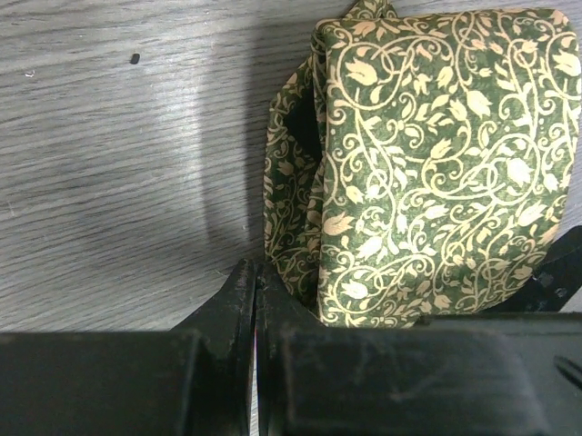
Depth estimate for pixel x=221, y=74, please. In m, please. 0.118m
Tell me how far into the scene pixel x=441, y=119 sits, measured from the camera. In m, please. 0.102m
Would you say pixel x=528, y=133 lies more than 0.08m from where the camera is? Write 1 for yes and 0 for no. 1
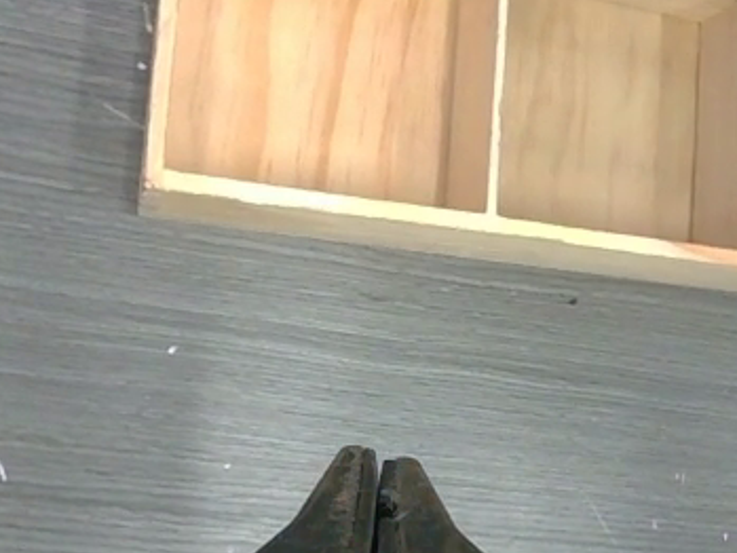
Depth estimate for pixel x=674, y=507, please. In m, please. 0.363m
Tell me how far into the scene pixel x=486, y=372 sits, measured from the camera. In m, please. 0.350m
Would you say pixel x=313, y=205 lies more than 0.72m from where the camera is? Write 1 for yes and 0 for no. 0
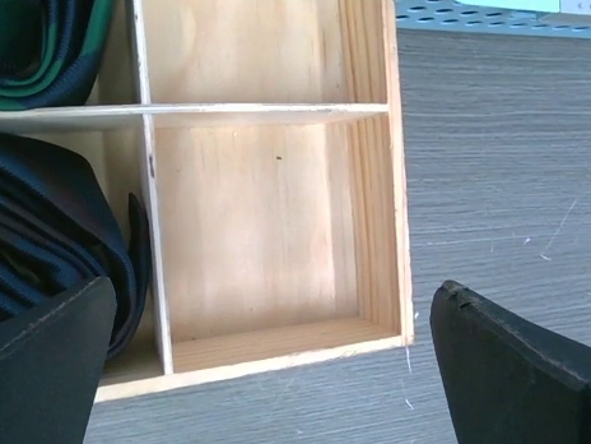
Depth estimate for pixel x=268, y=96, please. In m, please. 0.276m
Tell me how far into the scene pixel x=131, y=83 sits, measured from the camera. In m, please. 0.237m
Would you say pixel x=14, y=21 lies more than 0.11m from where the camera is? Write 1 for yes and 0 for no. 1
